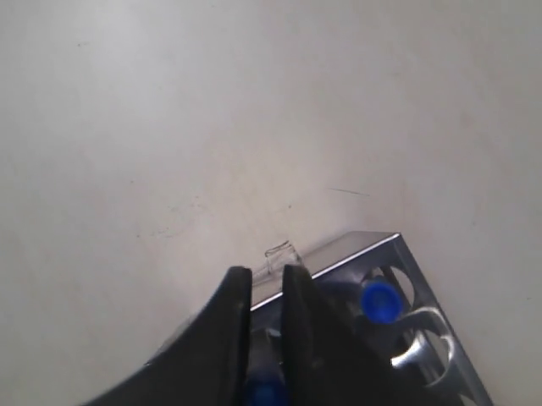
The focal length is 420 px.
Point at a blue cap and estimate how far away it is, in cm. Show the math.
Position in the image: (381, 302)
Edges: (360, 302), (401, 302)
Size in the image = 401 - 360 = 41 px
Actual size ≈ 1.2 cm
Distance from the camera = focal length × actual size / size in the image = 420 × 1.2 / 41 = 12.3 cm
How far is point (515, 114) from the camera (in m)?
0.265
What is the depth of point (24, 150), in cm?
25.7
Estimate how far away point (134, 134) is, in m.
0.260
